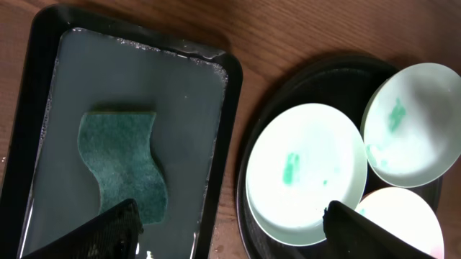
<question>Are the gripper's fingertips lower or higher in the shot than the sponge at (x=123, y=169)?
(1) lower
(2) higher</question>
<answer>1</answer>
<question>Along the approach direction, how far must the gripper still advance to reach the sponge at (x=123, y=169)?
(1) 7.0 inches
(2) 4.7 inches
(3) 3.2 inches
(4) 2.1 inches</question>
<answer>2</answer>
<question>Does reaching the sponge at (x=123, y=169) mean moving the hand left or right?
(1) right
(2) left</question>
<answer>2</answer>
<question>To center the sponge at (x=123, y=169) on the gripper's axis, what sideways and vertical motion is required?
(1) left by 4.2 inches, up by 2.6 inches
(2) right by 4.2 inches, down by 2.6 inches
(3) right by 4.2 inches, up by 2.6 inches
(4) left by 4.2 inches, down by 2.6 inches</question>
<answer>4</answer>
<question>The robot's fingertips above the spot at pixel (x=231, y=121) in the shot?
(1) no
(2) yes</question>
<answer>1</answer>
